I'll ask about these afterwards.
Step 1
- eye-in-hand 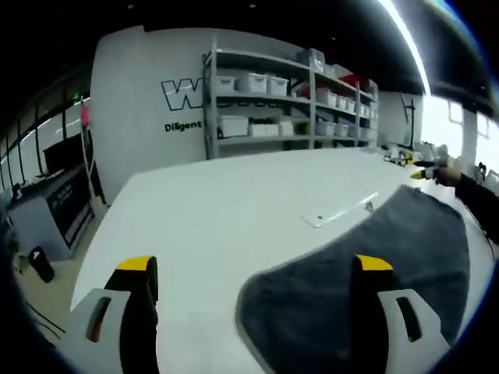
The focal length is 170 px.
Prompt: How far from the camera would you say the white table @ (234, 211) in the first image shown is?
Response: I'd estimate 1.2 feet.

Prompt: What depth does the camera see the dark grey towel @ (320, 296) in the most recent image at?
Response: The depth is 0.5 feet.

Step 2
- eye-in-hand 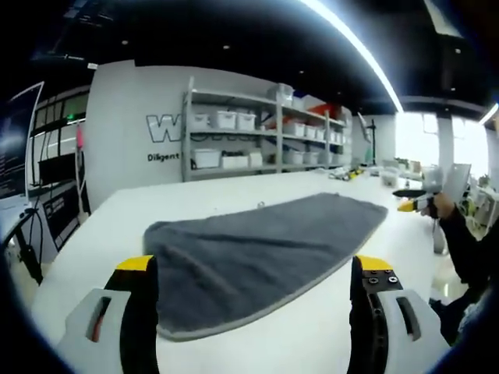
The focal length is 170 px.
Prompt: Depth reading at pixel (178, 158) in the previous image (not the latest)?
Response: The camera is 7.2 feet from pixel (178, 158) in the previous image (not the latest).

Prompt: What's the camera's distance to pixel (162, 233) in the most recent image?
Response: Close to 1.1 feet.

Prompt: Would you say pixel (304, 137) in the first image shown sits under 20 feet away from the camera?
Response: Yep.

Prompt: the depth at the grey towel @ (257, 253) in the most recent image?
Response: The depth is 0.9 feet.

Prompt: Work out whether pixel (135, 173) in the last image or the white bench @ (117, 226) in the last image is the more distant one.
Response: It's pixel (135, 173) in the last image.

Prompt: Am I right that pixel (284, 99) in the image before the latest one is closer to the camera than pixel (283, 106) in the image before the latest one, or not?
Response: Yep.

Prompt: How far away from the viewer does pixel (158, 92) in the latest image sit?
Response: Looks like 6.9 feet.

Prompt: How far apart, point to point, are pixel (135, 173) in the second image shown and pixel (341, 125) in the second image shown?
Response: Around 15.9 feet.

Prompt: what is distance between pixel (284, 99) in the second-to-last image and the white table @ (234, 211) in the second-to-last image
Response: ~6.7 feet

